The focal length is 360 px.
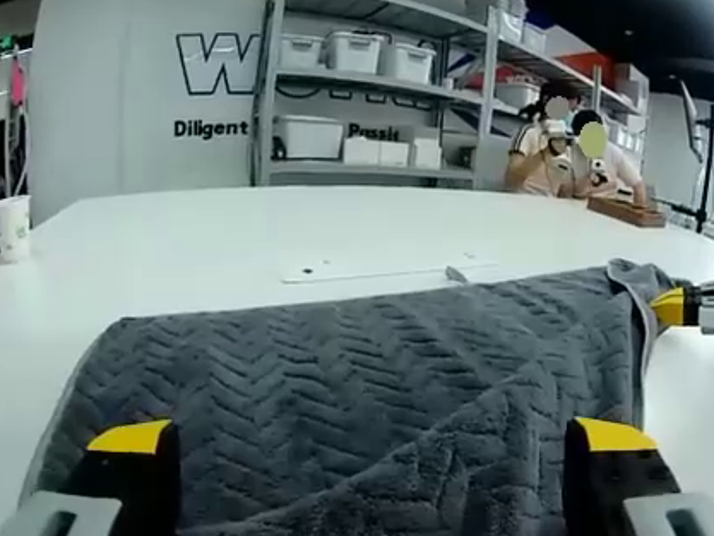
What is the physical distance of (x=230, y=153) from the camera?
7.753ft

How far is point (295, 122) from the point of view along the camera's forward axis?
209.4 cm

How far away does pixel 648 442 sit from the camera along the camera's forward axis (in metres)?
0.065

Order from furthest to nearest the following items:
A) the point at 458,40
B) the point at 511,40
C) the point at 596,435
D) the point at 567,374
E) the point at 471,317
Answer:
the point at 458,40, the point at 511,40, the point at 471,317, the point at 567,374, the point at 596,435

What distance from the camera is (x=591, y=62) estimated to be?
11.379 feet

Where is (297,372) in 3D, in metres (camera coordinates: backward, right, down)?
(-0.221, -0.038, 0.066)

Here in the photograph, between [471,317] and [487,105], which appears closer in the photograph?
[471,317]

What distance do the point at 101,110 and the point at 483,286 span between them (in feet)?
8.458

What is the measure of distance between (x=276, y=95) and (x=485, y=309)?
2486 mm

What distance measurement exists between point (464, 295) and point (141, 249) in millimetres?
402

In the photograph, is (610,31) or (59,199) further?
(610,31)

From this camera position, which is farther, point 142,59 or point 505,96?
point 505,96

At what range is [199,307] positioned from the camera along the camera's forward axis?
0.293 m

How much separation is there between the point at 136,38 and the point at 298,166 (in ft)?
5.028

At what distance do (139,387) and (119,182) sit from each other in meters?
2.485

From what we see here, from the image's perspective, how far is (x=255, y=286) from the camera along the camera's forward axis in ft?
1.126

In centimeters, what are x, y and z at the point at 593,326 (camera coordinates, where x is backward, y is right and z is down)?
(-25.3, 19.7, 4.9)

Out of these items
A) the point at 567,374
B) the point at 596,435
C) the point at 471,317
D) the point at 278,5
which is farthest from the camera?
the point at 278,5

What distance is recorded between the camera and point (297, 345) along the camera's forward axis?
0.820 ft

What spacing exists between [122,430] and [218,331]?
6.79 inches

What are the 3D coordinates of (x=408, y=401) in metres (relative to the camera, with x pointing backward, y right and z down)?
(-0.201, 0.030, 0.078)

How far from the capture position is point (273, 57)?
5.503 ft

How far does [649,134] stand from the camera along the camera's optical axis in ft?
12.443
